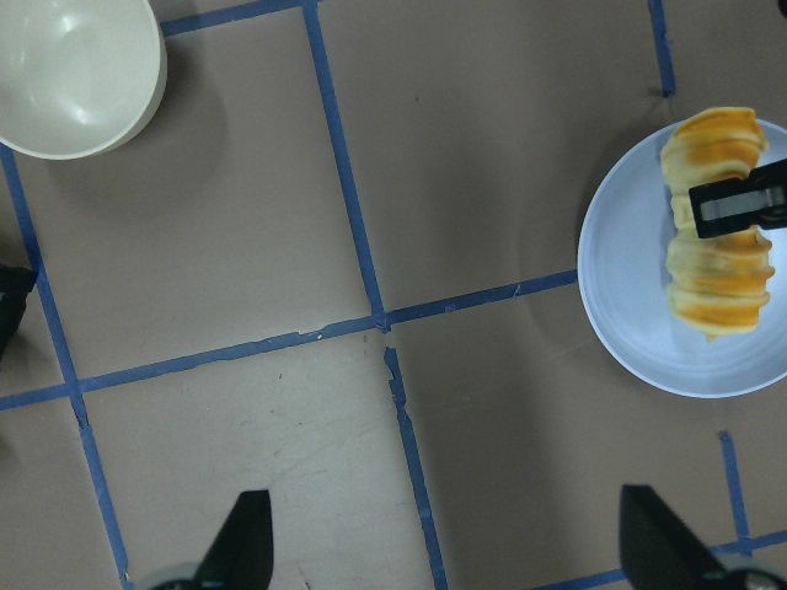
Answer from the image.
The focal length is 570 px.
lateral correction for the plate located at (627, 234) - 0.16 m right
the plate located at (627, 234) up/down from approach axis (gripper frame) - 0.08 m up
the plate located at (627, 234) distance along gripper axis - 0.28 m
